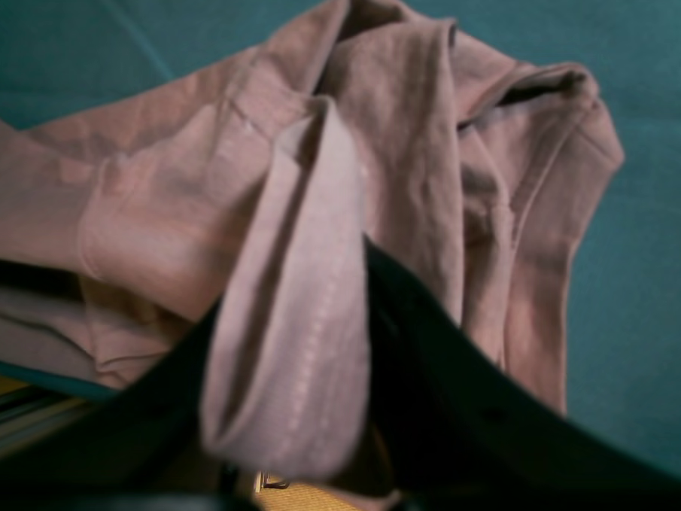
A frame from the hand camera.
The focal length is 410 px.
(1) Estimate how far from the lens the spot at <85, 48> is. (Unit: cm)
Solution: 21.2 cm
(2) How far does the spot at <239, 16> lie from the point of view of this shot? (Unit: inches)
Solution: 7.7 in
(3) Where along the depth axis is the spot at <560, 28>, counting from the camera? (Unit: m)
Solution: 0.167 m
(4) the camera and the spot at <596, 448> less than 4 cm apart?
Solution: No
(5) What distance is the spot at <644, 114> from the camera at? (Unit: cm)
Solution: 16.0 cm
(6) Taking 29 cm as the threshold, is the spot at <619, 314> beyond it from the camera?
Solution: No
